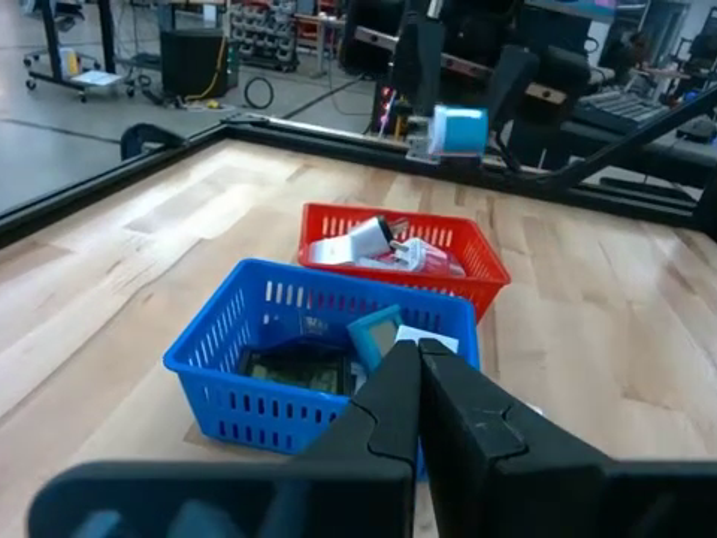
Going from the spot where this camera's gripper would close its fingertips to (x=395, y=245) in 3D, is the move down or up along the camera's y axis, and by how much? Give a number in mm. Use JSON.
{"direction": "up", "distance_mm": 39}

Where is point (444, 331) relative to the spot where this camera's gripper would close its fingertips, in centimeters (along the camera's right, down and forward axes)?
(4.3, 2.1, 20.6)

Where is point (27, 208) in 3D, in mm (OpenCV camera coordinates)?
(-291, -53, 431)

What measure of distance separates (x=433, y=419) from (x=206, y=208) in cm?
47.5

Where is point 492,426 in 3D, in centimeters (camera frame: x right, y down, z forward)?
(1.8, 2.2, 6.5)

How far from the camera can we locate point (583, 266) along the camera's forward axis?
51.3 cm

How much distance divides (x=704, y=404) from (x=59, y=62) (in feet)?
15.12

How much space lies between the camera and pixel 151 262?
16.12 inches

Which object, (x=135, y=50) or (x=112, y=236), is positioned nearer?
(x=112, y=236)

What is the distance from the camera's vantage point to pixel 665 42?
156.91 inches

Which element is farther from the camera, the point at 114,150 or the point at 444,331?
the point at 114,150

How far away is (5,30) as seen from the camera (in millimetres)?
4777

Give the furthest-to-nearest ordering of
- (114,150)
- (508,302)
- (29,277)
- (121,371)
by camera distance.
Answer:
(114,150) → (508,302) → (29,277) → (121,371)

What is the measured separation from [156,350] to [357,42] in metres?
0.27

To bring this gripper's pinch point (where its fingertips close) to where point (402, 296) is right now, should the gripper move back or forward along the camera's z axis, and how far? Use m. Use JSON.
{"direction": "forward", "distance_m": 0.201}

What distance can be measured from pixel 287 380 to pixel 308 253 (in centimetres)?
11.5

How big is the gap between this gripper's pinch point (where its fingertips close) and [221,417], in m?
0.17

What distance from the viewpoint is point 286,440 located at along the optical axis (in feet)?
0.80

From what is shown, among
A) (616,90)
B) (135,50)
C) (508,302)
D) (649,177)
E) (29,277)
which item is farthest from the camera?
(135,50)

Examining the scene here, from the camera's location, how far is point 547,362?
1.171ft

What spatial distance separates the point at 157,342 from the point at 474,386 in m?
0.29

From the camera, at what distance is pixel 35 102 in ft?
11.79

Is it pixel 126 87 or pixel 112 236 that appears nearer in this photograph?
pixel 112 236

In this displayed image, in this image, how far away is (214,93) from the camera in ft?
12.71

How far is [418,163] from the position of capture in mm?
713

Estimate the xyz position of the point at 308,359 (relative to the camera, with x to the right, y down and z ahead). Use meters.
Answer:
(-0.029, 0.054, 0.287)

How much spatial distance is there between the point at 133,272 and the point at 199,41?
3.80m
